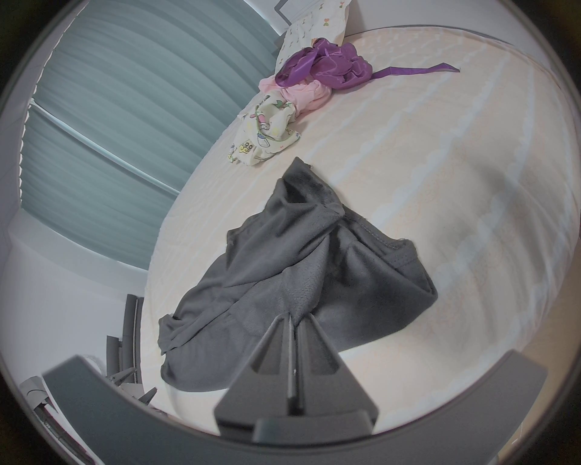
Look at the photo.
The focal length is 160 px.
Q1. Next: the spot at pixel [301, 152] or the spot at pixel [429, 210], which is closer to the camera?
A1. the spot at pixel [429, 210]

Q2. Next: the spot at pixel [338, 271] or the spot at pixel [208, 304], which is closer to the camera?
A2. the spot at pixel [338, 271]

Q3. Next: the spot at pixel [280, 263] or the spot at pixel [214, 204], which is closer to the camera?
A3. the spot at pixel [280, 263]

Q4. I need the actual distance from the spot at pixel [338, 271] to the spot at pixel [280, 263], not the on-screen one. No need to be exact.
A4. ~6 cm

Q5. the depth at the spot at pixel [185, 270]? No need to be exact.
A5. ~39 cm

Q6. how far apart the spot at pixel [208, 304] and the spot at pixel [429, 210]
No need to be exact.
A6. ~32 cm

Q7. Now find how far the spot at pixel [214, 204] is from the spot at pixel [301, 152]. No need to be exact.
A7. ~29 cm

